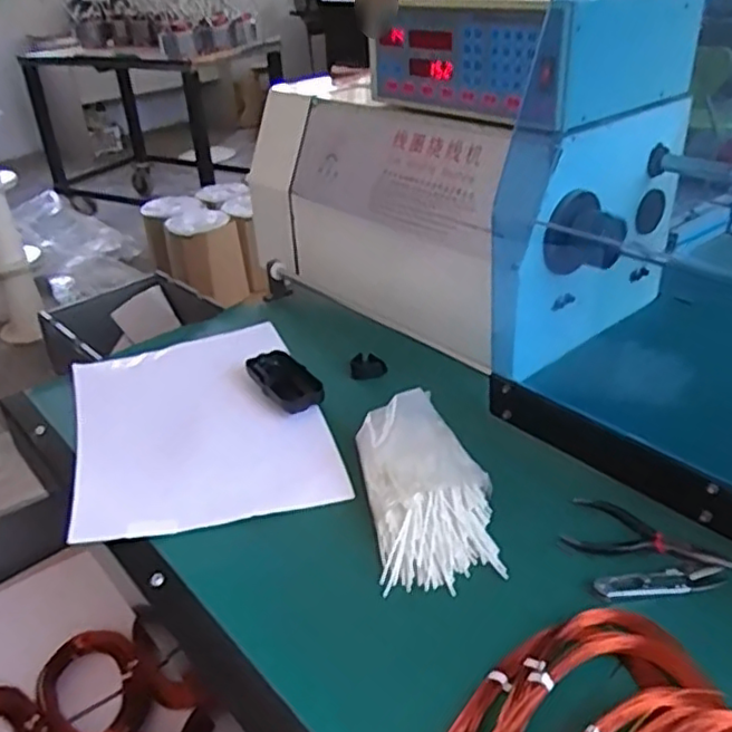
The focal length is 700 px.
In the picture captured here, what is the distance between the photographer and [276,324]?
99.1 centimetres

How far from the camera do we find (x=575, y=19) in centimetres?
63.7

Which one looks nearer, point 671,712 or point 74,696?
point 671,712

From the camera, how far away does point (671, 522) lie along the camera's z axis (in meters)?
0.581

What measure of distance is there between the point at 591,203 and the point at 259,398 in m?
0.418

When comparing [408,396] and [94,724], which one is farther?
[94,724]

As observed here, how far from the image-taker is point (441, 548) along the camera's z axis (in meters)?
0.570

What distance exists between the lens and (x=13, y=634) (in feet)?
3.347

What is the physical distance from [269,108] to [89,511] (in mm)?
699

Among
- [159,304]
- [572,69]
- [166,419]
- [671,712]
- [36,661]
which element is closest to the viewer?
[671,712]

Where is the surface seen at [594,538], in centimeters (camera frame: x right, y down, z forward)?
(18.8, 14.2, 57.6)

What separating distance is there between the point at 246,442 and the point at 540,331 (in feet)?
1.157

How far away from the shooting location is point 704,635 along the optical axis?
51.2cm

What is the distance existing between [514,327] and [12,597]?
0.859 m

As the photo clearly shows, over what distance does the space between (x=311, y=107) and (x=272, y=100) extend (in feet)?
0.369

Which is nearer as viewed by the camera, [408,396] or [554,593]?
[554,593]

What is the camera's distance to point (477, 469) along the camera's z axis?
0.634 meters

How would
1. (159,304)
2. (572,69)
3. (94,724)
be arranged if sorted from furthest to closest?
1. (159,304)
2. (94,724)
3. (572,69)

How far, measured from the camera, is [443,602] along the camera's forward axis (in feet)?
1.763

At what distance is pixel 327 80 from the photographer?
110.4 cm

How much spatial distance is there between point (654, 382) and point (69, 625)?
892 millimetres

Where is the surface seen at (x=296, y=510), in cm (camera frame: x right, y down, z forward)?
(-6.3, 13.1, 63.1)

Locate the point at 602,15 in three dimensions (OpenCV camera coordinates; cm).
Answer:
(22.4, -33.2, 66.1)
